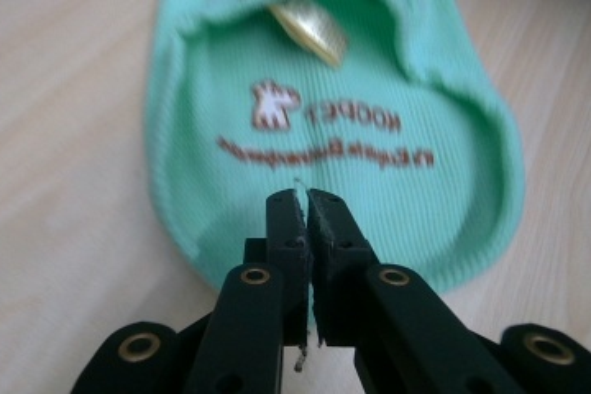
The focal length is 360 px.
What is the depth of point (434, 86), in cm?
16.0
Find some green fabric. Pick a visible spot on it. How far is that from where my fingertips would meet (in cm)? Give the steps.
Where the fingertips would meet: at (301, 220), depth ≈ 11.4 cm
Green fabric: at (399, 140), depth ≈ 15.0 cm
Ahead = object depth − fingertip depth = 15.0 − 11.4 = 3.6 cm
Right of the fingertips ≈ 4.4 cm
Down from the fingertips ≈ -3.1 cm
Distance = √(ahead² + right² + down²) = √(3.6² + 4.4² + (-3.1)²) = 6.5 cm
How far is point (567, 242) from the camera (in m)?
0.147
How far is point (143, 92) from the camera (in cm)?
14.5
